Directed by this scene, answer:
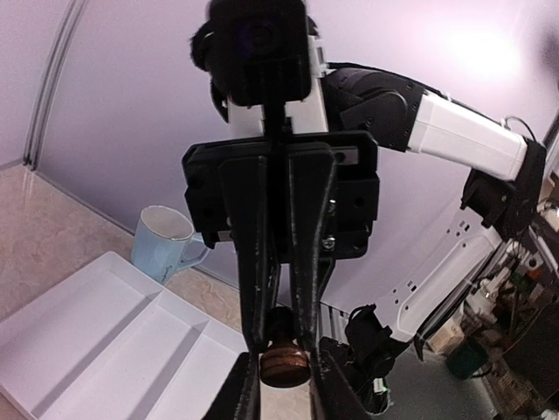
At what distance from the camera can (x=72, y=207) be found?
0.493m

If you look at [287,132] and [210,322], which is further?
[210,322]

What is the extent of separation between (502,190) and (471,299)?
1006 millimetres

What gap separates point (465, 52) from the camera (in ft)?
1.531

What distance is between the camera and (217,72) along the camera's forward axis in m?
0.110

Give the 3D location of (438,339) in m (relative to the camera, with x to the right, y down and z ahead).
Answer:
(0.395, 0.321, 0.658)

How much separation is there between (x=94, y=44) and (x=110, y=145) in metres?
0.220

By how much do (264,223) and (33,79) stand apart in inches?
26.44

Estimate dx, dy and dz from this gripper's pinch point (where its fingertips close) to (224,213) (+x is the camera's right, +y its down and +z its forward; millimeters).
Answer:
(-29, -49, 61)

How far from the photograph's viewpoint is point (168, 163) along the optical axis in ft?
1.847

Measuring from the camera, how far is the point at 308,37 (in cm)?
10.5

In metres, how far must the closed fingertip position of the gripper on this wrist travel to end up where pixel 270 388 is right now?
0.355

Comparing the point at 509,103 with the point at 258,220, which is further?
the point at 509,103

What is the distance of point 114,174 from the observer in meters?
0.576

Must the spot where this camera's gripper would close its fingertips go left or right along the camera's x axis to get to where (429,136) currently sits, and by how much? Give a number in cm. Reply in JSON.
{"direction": "right", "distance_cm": 13.1}

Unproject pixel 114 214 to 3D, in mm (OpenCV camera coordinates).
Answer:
(-360, 9, 606)

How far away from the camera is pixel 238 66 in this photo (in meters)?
0.104

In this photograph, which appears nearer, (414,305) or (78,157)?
(414,305)

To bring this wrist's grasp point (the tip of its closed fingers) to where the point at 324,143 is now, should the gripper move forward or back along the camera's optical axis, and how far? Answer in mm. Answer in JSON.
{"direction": "forward", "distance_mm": 41}

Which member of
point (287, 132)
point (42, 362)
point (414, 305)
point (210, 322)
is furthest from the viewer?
point (210, 322)

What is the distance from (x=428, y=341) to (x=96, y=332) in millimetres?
717

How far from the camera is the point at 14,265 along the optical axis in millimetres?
314

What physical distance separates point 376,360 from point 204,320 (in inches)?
9.77

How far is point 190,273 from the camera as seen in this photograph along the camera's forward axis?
52.8 cm

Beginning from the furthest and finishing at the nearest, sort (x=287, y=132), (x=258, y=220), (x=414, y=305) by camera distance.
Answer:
(x=414, y=305) → (x=287, y=132) → (x=258, y=220)

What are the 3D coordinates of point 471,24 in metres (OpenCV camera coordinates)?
(0.373, -0.362, 0.445)

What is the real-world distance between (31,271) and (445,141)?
52.8cm
